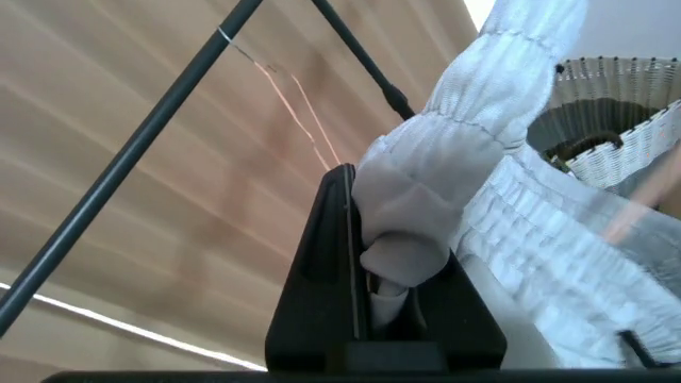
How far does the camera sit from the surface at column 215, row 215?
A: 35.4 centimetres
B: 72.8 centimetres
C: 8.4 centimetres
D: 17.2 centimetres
B
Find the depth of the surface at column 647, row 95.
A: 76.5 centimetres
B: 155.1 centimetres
A
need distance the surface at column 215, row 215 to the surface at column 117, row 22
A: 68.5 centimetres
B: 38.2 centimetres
B
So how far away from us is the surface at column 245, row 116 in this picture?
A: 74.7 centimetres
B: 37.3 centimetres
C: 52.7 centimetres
A
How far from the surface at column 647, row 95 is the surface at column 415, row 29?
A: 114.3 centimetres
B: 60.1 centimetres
B
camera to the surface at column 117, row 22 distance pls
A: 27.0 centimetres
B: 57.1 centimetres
B
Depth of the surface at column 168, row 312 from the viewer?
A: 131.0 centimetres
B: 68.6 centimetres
B
